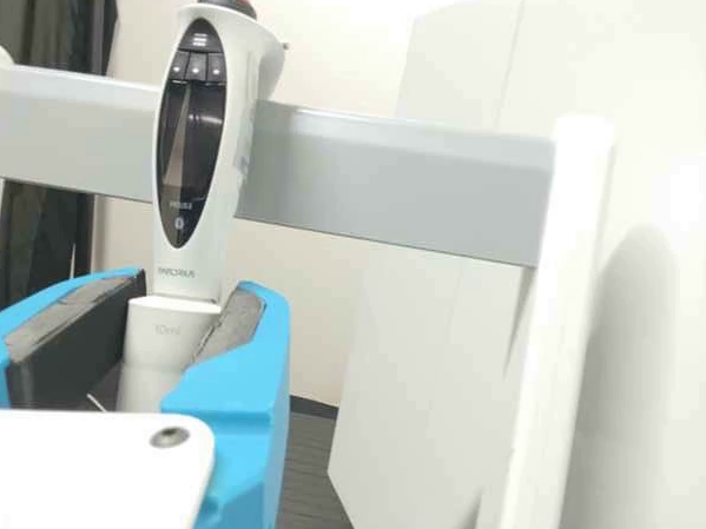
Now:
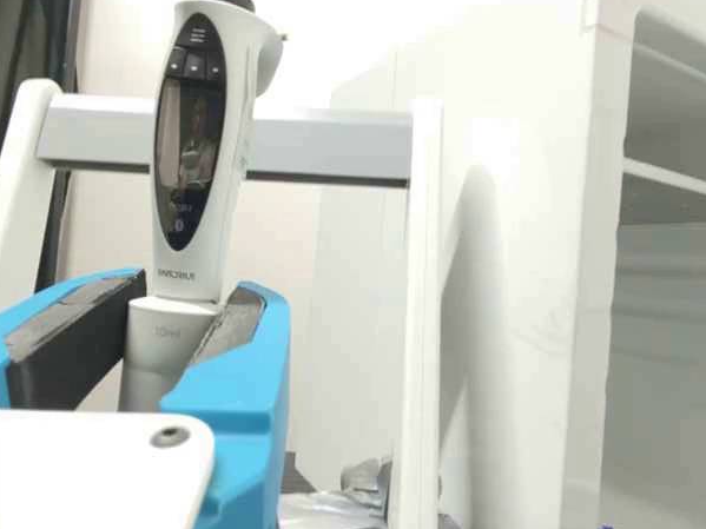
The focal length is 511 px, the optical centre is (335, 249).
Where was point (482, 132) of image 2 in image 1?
[670, 176]
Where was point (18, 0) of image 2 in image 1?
out of view
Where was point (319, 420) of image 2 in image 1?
[357, 441]
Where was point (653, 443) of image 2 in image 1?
out of view
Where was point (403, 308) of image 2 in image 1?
[494, 479]
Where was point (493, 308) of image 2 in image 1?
[633, 470]
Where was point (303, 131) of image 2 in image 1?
[363, 163]
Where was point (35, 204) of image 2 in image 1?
out of view
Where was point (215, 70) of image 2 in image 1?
moved
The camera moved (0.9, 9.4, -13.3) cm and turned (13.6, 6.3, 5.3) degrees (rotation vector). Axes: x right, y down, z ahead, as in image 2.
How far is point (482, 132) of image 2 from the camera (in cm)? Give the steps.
Same point in image 1: (670, 176)
Lens distortion: small
Corrected for the turn = (670, 176) rotated by (-13.6, -6.3, -5.3) degrees = (589, 273)
Parallax in y = 273 − 132 = 141 px
Pixels from centre = 273 − 249 = 24 px
Depth = (focal length × move down − pixels from centre × move ahead) ÷ parallax = (511 × 9.4 − 24 × (-13.3)) ÷ 141 = (4803.4 − (-319.2)) ÷ 141 = 5122.6 ÷ 141 = 36.3 cm
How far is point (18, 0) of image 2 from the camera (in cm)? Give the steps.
Same point in image 1: out of view, so can't triangulate
Depth by eye ≈ 111.2 cm
